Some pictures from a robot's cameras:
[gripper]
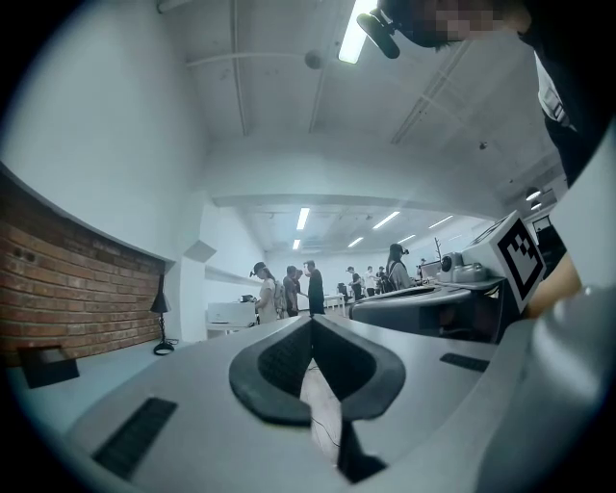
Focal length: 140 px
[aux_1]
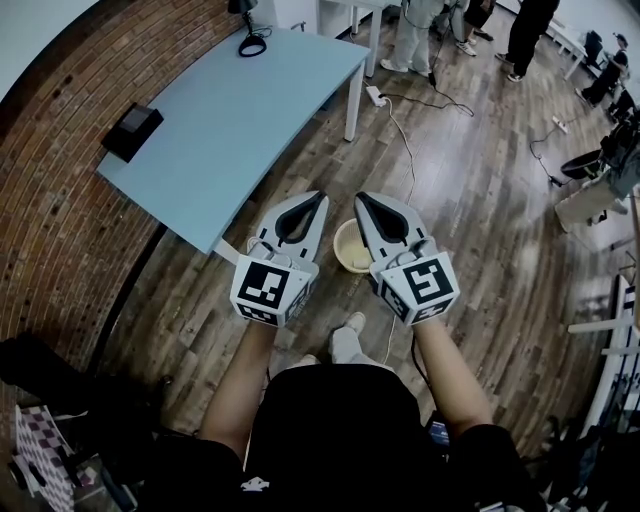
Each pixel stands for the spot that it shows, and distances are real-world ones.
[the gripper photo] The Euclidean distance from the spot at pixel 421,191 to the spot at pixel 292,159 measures 2.06 metres.
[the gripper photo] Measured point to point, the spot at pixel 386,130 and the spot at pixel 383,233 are 3.30 metres apart.
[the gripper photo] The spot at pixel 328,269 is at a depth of 4.91 metres.
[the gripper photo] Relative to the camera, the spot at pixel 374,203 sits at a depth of 1.88 metres.
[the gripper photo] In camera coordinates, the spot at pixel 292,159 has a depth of 1.67 metres.
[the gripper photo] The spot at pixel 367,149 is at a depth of 1.96 metres.
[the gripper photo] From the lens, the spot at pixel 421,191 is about 1.94 metres away.
